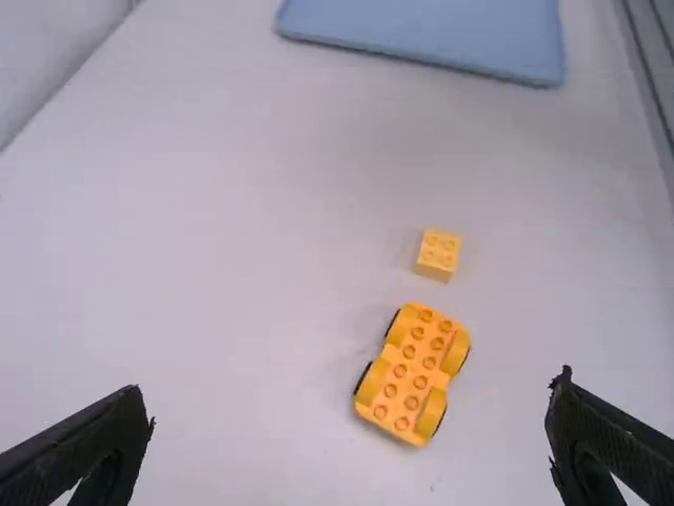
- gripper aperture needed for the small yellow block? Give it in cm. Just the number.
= 3.4
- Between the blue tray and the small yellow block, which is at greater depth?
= blue tray
